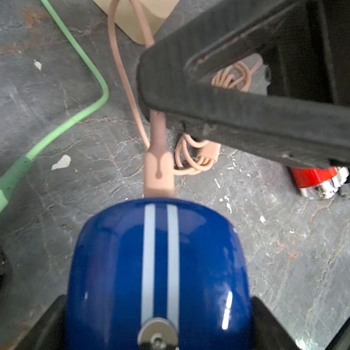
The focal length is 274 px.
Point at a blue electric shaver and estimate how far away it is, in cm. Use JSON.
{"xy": [158, 275], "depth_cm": 7.3}
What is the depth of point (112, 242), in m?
0.076
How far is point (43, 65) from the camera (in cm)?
15.8
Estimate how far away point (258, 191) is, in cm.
23.4
